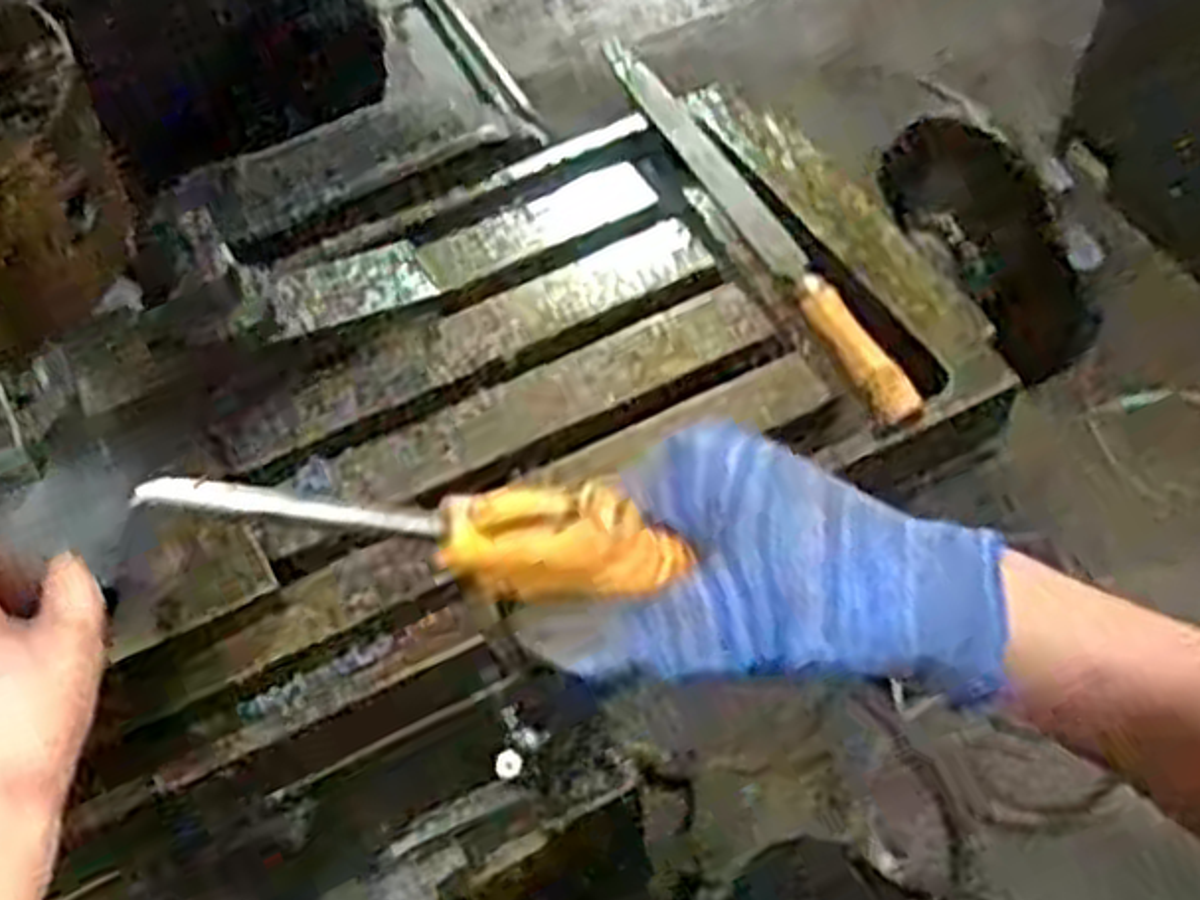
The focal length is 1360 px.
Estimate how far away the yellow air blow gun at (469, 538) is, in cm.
34.1
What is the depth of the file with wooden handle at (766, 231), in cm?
66.3
